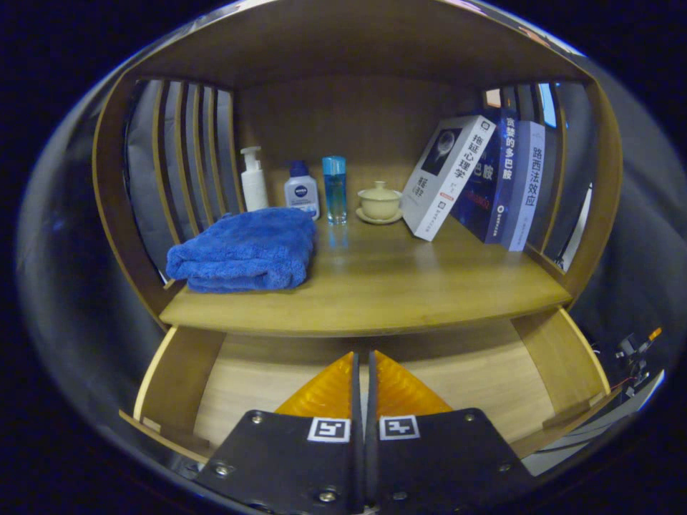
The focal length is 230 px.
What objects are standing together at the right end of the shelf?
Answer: Books
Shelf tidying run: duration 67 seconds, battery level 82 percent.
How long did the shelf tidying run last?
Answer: 67 seconds
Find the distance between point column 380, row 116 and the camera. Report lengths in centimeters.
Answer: 38.6
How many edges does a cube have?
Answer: 12
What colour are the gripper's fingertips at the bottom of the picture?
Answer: Orange
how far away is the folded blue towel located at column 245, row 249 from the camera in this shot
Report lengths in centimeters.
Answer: 23.3
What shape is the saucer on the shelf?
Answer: Round
